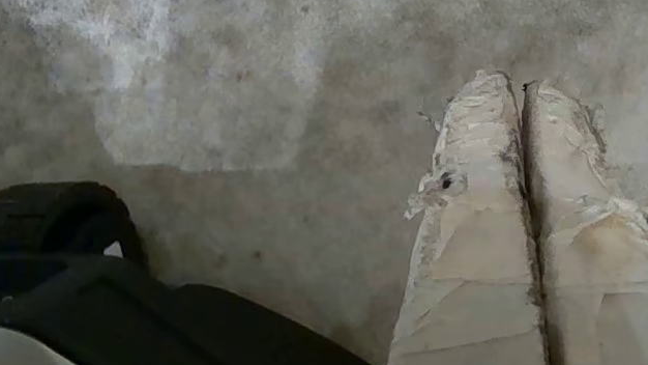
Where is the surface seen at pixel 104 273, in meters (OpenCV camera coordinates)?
(-0.114, 0.048, 0.392)

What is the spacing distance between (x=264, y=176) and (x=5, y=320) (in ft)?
0.799

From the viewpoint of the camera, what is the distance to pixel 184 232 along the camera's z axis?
586 millimetres

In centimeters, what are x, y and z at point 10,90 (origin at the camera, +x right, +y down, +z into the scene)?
(-24.3, -7.4, 58.6)

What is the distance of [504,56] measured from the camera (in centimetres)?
47.6

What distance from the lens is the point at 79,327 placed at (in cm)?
34.9

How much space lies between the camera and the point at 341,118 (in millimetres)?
522

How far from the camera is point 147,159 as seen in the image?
57.3 cm

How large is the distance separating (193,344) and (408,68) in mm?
244

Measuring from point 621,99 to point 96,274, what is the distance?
362 millimetres

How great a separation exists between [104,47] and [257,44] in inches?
4.79

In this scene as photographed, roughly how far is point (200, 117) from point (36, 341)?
0.251 meters

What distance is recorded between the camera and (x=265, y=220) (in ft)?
1.851

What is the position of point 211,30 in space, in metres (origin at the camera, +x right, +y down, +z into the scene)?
(-0.082, -0.116, 0.528)

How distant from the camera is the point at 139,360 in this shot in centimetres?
35.4

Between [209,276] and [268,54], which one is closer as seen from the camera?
[268,54]

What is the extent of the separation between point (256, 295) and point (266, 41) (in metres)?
0.211

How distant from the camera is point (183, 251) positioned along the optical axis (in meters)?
0.592

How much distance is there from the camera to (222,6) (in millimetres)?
520

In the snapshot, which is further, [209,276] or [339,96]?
[209,276]
